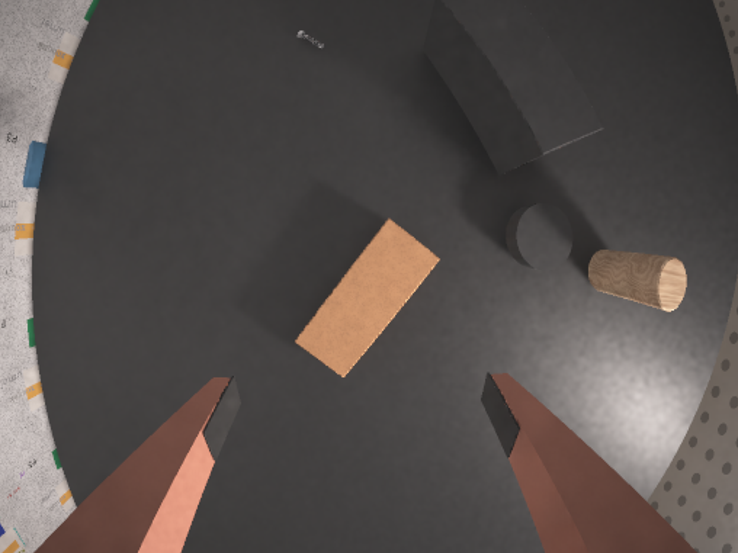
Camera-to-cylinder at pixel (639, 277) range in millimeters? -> The range from the camera to the cylinder at pixel (639, 277) is 166 millimetres.
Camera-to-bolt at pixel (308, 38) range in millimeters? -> The range from the camera to the bolt at pixel (308, 38) is 210 millimetres.
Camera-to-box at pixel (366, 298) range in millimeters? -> The range from the camera to the box at pixel (366, 298) is 214 millimetres.
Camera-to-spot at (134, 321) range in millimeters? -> The range from the camera to the spot at (134, 321) is 243 millimetres.
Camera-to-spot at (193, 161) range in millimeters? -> The range from the camera to the spot at (193, 161) is 227 millimetres.
